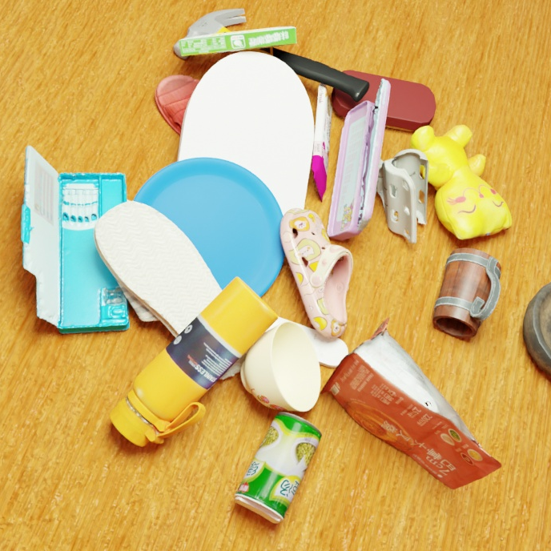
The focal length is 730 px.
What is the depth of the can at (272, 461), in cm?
92.0
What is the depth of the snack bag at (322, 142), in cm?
115.3
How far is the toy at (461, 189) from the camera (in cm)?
115.3
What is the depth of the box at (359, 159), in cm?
107.4
